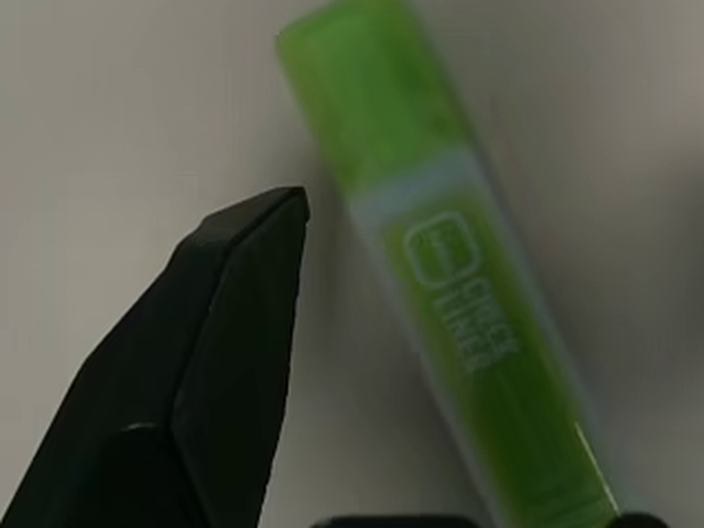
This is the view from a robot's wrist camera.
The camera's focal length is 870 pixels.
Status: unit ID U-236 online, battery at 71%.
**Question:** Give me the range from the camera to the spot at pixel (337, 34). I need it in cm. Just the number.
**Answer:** 16.2

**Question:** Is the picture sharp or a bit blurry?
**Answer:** A bit blurry and dim

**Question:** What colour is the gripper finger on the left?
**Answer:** Black

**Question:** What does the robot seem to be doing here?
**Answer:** It seems to be moving its gripper near a pen-like object, perhaps to pick it up.

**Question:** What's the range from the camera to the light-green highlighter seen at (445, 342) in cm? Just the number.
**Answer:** 15.7

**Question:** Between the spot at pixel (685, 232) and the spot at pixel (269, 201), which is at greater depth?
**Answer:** spot at pixel (685, 232)

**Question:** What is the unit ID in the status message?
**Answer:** U-236

